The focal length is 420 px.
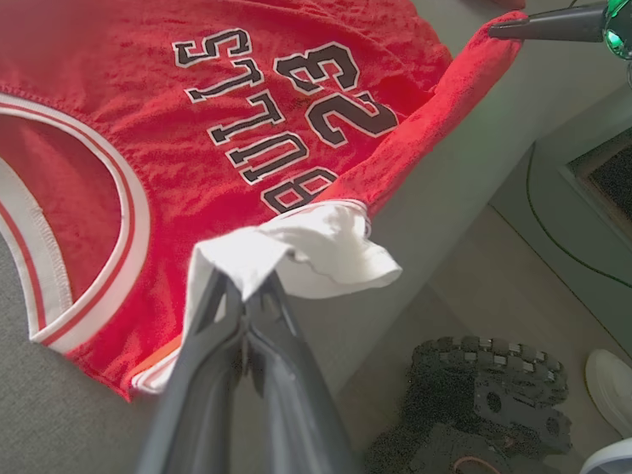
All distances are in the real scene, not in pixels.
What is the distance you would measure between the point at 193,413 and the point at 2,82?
0.24 m

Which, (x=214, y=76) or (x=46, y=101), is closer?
(x=46, y=101)

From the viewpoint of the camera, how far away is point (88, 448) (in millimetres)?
184

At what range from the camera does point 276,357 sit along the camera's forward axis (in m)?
0.08

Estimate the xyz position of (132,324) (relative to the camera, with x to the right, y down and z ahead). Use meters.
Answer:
(-0.094, 0.046, 0.206)

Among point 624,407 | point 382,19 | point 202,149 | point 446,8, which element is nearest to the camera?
point 202,149

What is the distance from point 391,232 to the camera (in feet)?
1.06

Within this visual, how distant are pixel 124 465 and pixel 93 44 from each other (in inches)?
9.54

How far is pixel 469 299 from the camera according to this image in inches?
37.45

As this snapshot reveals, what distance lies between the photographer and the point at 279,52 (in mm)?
311

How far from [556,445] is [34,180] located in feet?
2.48

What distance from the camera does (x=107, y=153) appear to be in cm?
22.0

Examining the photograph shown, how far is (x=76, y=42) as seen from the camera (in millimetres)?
231

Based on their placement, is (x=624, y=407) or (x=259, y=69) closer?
(x=259, y=69)

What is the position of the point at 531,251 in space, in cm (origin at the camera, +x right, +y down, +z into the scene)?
(50.8, 3.2, 110.2)

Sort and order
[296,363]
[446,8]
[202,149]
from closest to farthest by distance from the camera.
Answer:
[296,363] → [202,149] → [446,8]

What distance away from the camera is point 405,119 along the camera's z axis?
1.126 ft

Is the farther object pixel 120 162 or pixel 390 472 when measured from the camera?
pixel 390 472

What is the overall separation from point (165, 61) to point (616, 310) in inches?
46.65

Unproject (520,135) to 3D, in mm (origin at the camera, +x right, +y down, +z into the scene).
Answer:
(207, -105, 458)

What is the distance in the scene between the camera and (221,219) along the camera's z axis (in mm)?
248

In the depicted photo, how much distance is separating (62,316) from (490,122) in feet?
1.33

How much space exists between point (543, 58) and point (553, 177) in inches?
19.61
